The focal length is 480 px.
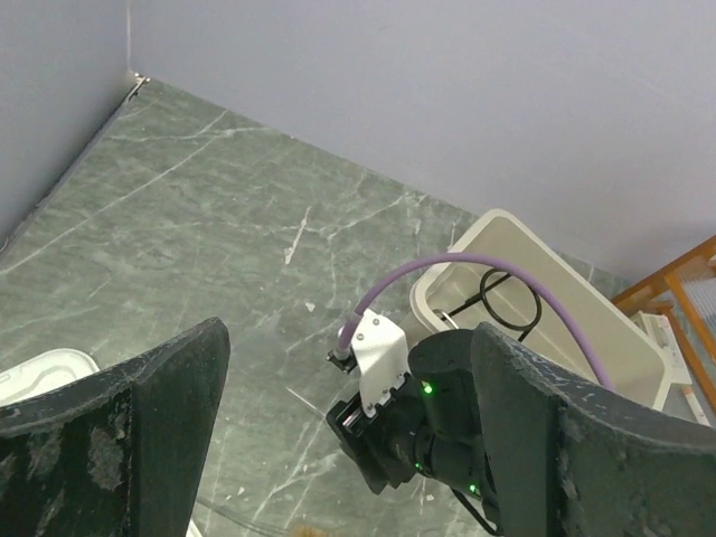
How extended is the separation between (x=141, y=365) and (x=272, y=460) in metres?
0.432

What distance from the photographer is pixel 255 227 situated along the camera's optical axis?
2.091ft

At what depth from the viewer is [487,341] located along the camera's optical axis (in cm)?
13.0

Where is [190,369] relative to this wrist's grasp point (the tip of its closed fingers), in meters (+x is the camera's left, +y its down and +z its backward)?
(0.038, 0.006, 0.033)

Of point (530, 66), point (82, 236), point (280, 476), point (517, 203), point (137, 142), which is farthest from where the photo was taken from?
point (517, 203)

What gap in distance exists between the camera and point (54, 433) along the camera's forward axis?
0.068 m

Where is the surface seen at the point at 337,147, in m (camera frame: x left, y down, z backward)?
(0.031, -0.187, -0.749)

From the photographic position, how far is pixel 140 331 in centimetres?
51.9

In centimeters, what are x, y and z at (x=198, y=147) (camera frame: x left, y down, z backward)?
(22.0, -16.8, -67.3)

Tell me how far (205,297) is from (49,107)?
268 mm

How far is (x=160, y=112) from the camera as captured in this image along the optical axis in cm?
68.2

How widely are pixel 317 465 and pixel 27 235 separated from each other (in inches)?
15.81

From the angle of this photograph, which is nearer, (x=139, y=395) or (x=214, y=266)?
(x=139, y=395)

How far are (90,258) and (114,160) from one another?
14.8cm

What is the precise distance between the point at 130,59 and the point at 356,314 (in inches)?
21.67

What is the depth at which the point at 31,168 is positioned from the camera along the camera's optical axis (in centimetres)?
54.8

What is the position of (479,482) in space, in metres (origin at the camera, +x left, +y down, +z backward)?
(-0.083, 0.147, -0.327)

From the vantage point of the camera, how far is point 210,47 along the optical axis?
0.661 metres

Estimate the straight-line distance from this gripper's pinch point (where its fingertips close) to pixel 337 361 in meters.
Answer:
0.248

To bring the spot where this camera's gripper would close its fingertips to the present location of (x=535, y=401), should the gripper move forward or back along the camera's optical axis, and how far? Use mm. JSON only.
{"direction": "back", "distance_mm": 58}

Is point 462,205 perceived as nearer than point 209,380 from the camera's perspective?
No

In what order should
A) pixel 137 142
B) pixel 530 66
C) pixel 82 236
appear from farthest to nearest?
pixel 137 142, pixel 530 66, pixel 82 236

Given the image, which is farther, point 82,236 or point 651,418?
point 82,236

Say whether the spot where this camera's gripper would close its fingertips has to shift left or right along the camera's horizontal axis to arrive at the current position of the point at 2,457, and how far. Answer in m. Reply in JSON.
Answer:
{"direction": "left", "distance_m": 0.040}

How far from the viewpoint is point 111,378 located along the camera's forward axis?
0.316 feet

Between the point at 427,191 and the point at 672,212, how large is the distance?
14.56 inches

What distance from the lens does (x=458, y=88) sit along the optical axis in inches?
24.90
